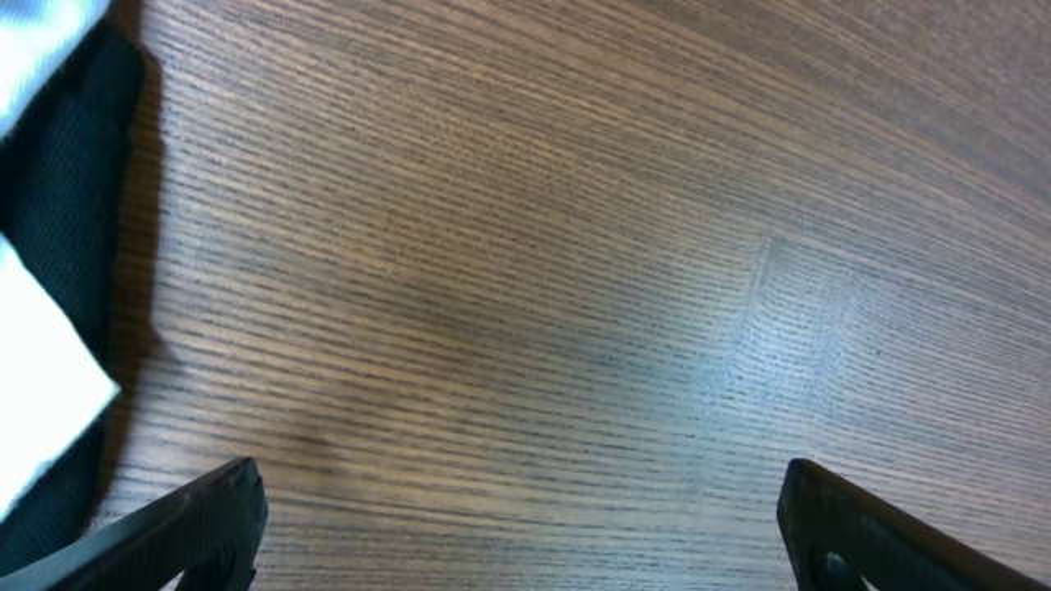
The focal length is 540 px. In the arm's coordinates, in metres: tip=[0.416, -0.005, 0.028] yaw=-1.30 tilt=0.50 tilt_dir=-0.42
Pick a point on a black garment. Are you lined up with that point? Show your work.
Black garment: at (63, 150)
Spot straight below the gripper: (469, 417)
Gap right in the image ≈ -0.074 m
Gap up in the image ≈ 0.058 m
Image right, in the arm's axes = (cos(yaw), sin(yaw)) = (cos(-1.30), sin(-1.30)) = (0.267, -0.964)
Image up, in the arm's axes = (-sin(yaw), cos(yaw)) = (0.964, 0.267)
Move = gap right · image right + gap up · image up = -0.074 · (0.267, -0.964) + 0.058 · (0.964, 0.267) = (0.036, 0.087) m
Target = tip + move = (0.416, -0.005) + (0.036, 0.087) = (0.452, 0.082) m
Length of the move = √(0.036² + 0.087²) = 0.094 m
Lined up (within 0.02 m)? 0.094 ≥ 0.02, so no
